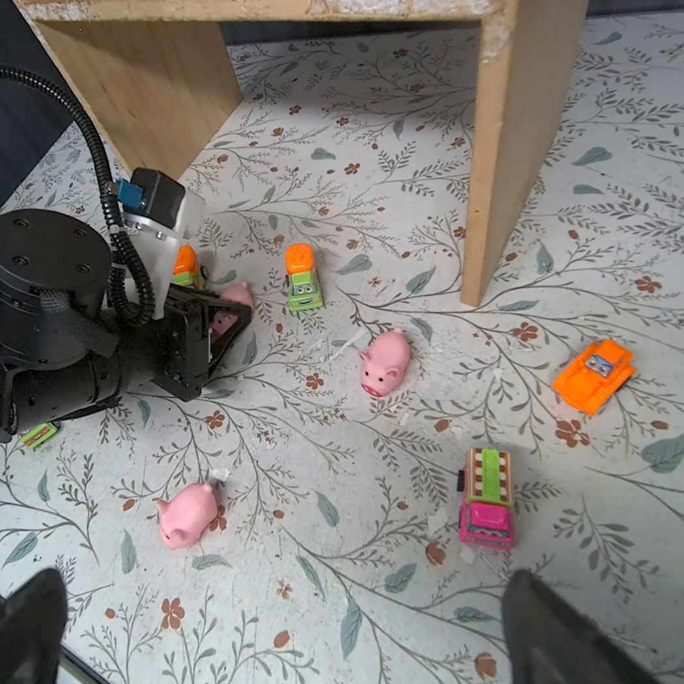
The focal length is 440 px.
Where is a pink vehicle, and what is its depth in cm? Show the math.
Pixel: (488, 527)
Opposite edges: (464, 499), (512, 497)
Apparent size = √((512 - 464)² + (499 - 497)²) = 48 px
Real size ≈ 2.6 cm
Depth = focal length × real size / apparent size = 440 × 2.6 / 48 = 23.8 cm
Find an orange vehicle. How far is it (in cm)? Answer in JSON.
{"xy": [602, 370], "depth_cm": 27.4}
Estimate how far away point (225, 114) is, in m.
0.582
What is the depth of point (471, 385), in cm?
32.1
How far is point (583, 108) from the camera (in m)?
0.420
